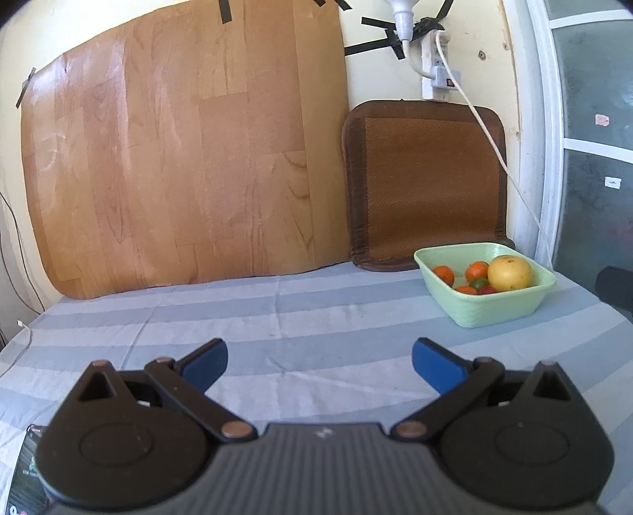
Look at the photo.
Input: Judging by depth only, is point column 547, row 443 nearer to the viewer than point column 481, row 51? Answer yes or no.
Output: yes
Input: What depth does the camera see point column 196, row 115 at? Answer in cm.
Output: 43.5 cm
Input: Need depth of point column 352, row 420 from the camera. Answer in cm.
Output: 23.2 cm
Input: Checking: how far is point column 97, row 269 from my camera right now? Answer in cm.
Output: 50.6 cm
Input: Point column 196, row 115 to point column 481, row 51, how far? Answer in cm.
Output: 62.1 cm
